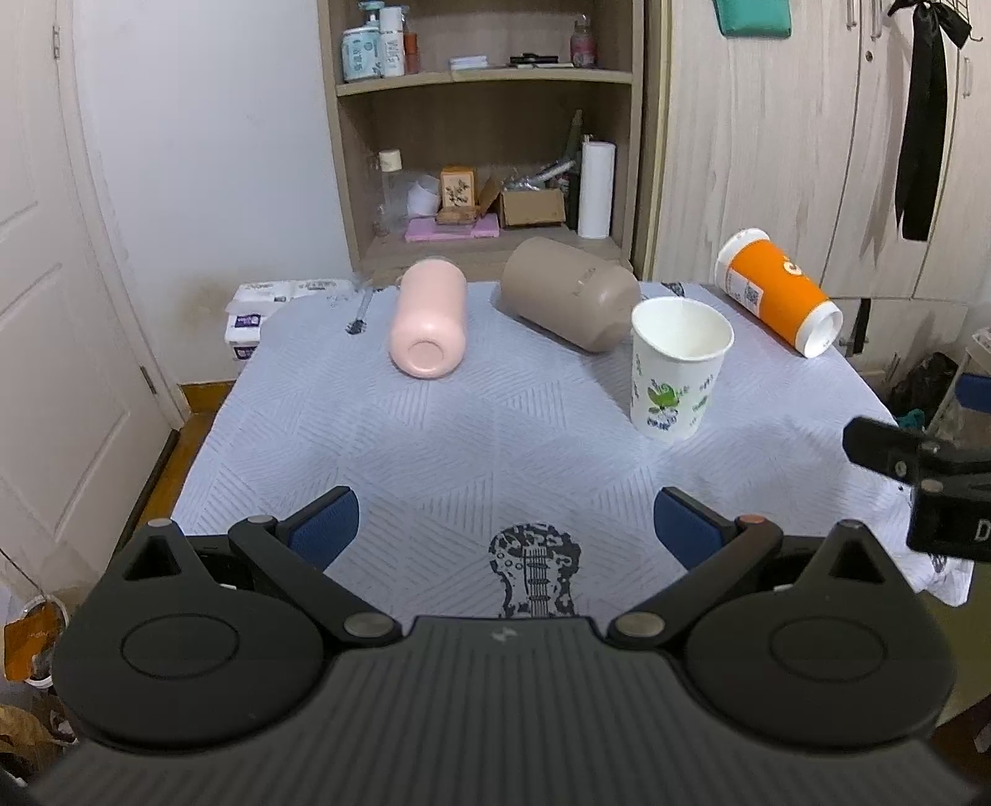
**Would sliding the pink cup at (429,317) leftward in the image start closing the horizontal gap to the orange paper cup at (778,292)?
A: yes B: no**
B: no

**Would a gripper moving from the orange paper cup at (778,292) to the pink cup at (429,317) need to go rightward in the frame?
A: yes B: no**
B: no

